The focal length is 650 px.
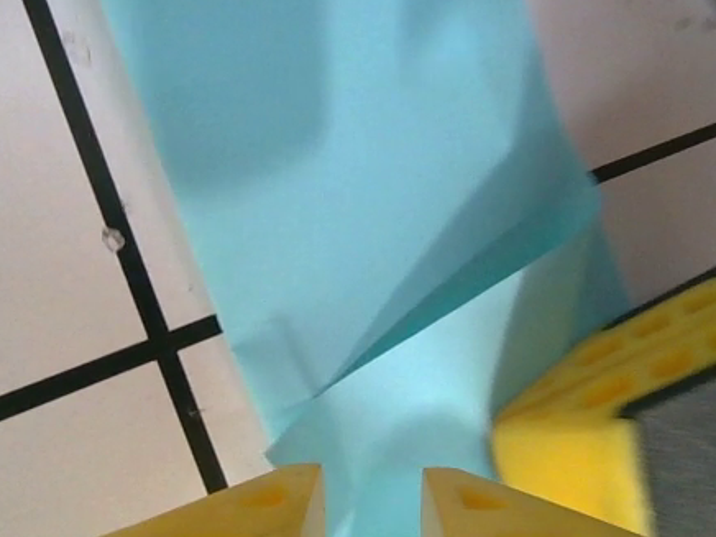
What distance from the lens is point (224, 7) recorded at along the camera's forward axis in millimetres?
129

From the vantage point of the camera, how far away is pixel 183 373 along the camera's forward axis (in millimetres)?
119

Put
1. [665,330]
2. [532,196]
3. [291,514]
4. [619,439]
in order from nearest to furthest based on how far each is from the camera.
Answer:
[291,514]
[619,439]
[665,330]
[532,196]

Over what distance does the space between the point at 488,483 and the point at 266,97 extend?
0.280 ft

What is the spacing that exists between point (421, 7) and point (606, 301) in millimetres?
84

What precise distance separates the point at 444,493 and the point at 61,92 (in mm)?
94

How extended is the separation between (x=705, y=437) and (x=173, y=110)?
10.9cm

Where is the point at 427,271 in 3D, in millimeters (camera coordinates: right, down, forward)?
(15, 1, 142)

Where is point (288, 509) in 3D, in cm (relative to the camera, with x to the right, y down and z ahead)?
(-0.8, 2.9, 7.7)

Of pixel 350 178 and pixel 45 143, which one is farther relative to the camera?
pixel 350 178

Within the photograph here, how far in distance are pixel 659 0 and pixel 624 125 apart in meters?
0.04

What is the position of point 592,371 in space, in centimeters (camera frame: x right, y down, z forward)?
(4.8, 2.1, 13.3)

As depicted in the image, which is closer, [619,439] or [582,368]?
[619,439]

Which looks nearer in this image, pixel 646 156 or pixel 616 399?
pixel 616 399

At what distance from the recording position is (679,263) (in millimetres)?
173

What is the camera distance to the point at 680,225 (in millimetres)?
174

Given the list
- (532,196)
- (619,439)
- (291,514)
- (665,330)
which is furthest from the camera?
(532,196)

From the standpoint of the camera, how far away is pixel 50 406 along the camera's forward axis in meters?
0.11

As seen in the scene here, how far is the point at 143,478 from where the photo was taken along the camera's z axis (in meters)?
0.12

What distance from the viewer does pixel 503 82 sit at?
0.15m

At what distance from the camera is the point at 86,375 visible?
0.11m

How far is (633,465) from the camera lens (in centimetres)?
10.8

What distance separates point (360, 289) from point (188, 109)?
0.05 metres
